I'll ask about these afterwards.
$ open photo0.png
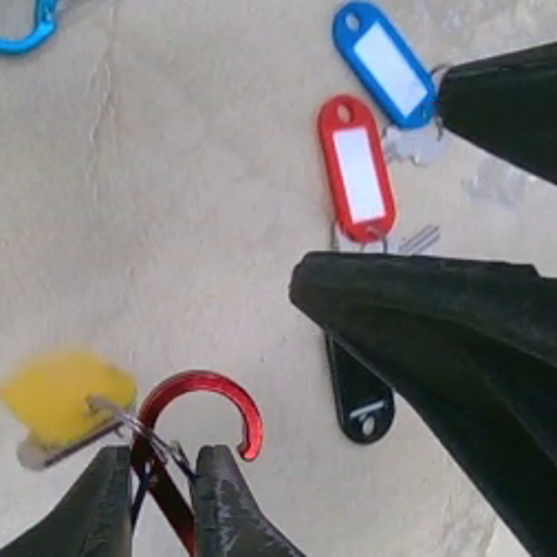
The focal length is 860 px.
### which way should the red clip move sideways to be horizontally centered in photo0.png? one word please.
right

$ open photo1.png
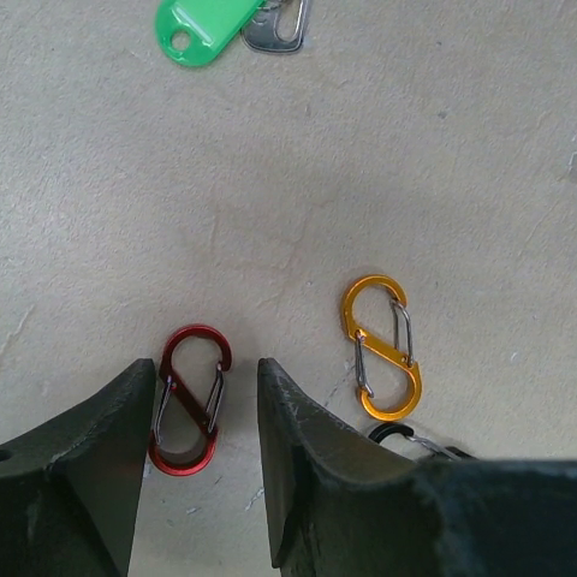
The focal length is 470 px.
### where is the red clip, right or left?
left

